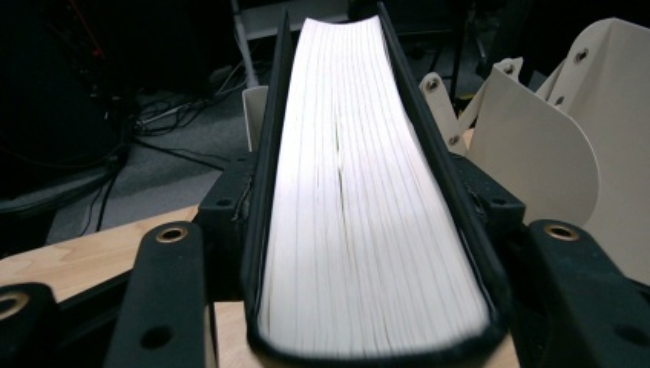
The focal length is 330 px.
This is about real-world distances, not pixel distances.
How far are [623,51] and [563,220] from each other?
121mm

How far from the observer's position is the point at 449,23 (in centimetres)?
126.8

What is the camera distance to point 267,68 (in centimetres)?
198.4

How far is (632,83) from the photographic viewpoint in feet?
0.70

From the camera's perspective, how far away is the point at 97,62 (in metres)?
1.54

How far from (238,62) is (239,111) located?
0.41 metres

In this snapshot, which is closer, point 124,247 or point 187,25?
point 124,247

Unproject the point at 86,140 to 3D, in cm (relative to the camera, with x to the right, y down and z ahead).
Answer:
(-92.4, -17.1, 128.0)

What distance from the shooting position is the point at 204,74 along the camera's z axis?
4.928ft

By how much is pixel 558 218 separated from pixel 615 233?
9.8 centimetres

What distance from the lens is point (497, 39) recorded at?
4.210ft

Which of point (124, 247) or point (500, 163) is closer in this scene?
point (500, 163)

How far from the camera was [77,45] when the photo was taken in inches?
55.63

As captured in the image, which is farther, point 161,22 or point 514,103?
point 161,22

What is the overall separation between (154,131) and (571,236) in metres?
1.78

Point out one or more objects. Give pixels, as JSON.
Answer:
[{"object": "thick black book", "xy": [368, 230]}]

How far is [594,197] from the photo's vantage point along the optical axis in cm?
16.9

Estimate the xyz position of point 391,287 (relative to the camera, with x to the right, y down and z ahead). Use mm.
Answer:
(13, 20, 66)
